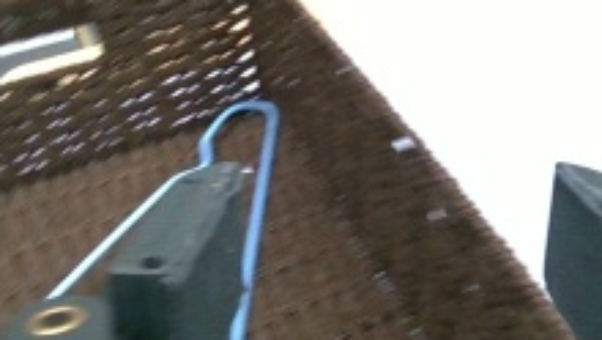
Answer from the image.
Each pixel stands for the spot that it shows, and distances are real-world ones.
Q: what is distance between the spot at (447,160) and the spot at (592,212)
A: Measured in 3D, the distance from the spot at (447,160) to the spot at (592,212) is 0.293 metres.
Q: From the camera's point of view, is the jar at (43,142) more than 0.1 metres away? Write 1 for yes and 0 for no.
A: I'd need a view that shows the jar, and this one doesn't.
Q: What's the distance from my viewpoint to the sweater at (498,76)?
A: I can't tell, because I don't see any sweater.
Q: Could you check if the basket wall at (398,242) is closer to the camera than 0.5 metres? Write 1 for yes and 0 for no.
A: 1
